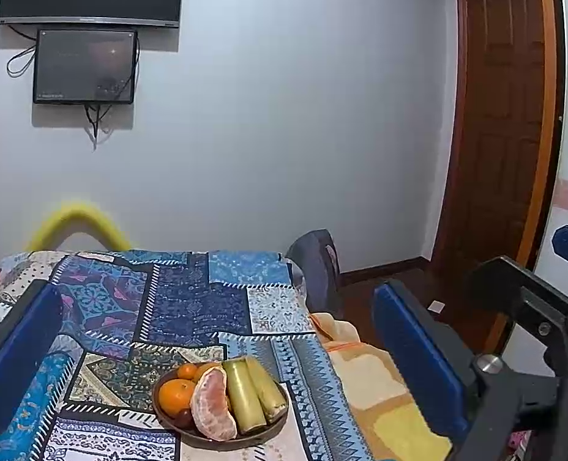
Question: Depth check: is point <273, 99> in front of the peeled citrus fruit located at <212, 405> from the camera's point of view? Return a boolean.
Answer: false

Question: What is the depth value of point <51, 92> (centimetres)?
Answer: 108.9 cm

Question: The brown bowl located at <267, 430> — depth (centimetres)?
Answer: 44.4 cm

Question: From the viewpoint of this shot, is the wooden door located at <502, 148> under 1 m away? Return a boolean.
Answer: false

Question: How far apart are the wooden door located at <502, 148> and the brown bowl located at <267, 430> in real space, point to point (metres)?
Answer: 2.000 m

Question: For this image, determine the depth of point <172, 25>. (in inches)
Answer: 48.5 in

